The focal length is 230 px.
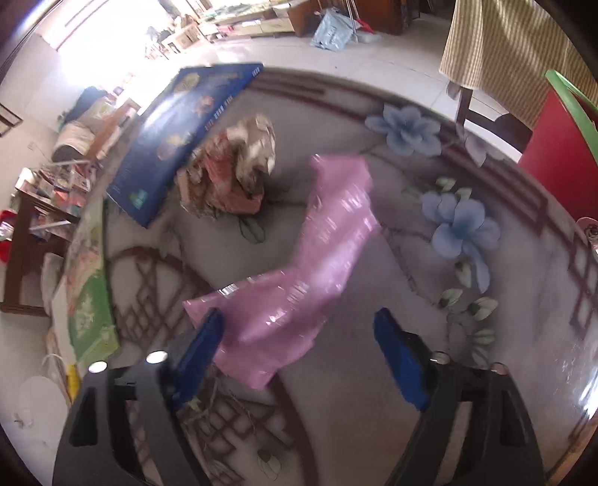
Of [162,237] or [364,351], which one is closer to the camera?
[364,351]

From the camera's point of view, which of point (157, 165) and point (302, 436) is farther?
point (157, 165)

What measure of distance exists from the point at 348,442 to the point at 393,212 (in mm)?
170

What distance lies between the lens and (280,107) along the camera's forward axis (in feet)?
0.687

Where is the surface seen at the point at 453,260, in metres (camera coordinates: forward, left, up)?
(0.132, -0.105, -0.005)

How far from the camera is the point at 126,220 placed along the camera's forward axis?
24.4 cm

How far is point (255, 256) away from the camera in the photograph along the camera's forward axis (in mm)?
174

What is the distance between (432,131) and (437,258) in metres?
0.113

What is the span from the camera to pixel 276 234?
0.568ft

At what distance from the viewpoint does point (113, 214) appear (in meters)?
0.261

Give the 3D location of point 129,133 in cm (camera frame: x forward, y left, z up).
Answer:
(32.8, 34.7, 24.3)

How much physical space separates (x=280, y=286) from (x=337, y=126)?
0.153 m

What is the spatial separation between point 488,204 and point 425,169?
6.0cm

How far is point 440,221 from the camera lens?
5.52 inches

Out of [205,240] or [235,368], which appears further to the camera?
[205,240]

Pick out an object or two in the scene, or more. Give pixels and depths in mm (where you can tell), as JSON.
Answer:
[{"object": "green book", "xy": [90, 310]}, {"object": "flowered table cover", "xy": [355, 386], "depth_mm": 131}, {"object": "crumpled brown-and-red paper wad", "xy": [231, 169], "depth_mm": 143}, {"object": "pink plastic wrapper", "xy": [318, 254], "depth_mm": 114}, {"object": "blue book", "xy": [179, 135], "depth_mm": 238}]

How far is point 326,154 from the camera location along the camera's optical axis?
0.584ft

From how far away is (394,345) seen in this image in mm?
95
